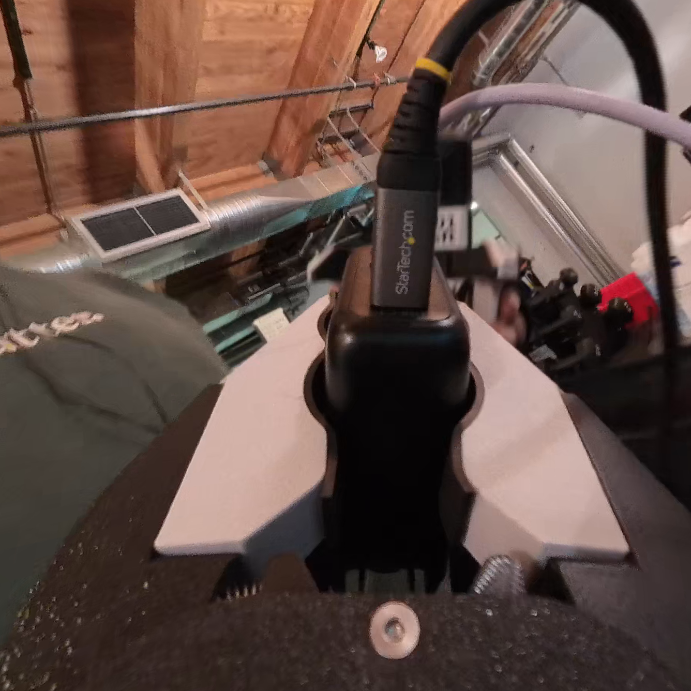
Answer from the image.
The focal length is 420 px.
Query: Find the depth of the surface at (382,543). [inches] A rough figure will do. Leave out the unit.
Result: 4
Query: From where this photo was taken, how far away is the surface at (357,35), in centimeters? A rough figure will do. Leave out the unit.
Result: 287
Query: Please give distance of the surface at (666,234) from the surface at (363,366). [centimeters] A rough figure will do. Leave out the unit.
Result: 13
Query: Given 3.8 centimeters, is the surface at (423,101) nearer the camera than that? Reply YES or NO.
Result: NO
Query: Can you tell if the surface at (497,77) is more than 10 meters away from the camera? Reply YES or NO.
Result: NO
